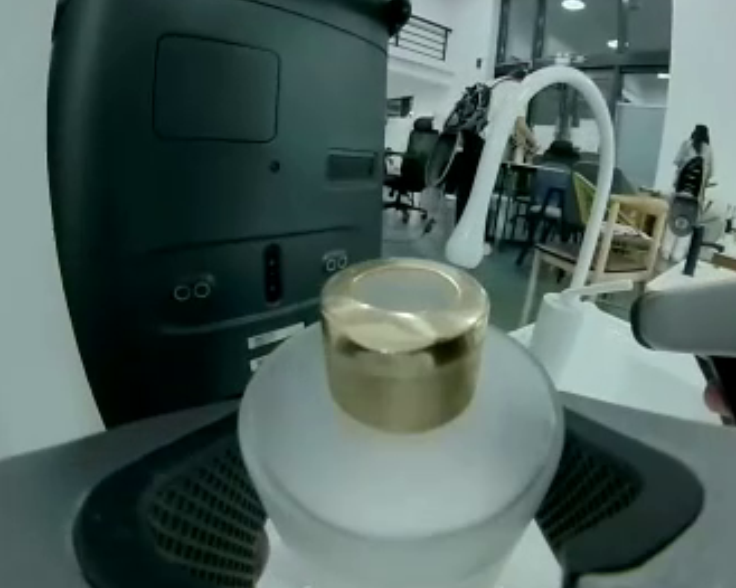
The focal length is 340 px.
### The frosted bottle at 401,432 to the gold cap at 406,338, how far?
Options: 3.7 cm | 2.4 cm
2.4 cm

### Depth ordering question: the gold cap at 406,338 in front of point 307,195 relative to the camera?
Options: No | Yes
Yes

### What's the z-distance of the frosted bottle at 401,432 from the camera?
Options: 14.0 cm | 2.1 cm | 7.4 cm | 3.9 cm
7.4 cm

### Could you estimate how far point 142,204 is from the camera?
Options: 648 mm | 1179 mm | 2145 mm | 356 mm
356 mm

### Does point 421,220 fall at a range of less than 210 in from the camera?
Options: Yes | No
Yes

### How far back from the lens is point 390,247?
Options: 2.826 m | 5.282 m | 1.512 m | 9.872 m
2.826 m

